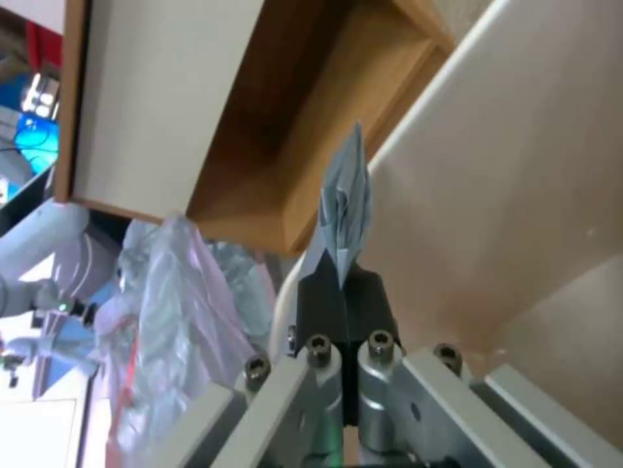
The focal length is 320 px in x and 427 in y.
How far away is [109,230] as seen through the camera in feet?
4.406

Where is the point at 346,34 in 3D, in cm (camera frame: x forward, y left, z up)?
(58.0, -6.3, 27.7)

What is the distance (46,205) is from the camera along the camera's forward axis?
3.672 feet

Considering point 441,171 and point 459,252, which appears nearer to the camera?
point 441,171

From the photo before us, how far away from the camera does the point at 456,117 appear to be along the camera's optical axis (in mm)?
184

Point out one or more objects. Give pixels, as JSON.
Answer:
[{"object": "bag", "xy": [163, 305]}]

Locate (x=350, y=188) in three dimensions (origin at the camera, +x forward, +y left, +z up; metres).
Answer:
(0.117, -0.014, 0.013)

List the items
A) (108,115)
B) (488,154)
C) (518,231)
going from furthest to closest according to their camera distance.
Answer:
(108,115)
(518,231)
(488,154)

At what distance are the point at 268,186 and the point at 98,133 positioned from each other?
0.355 meters

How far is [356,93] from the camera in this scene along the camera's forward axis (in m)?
0.531

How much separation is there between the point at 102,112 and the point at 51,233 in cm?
105.5

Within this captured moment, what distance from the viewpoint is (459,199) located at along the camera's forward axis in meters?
0.222

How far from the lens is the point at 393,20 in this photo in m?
0.485

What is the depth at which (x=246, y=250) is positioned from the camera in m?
0.763

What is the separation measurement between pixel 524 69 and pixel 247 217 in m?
0.498

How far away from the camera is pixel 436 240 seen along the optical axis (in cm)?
24.1

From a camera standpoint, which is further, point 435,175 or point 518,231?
point 518,231
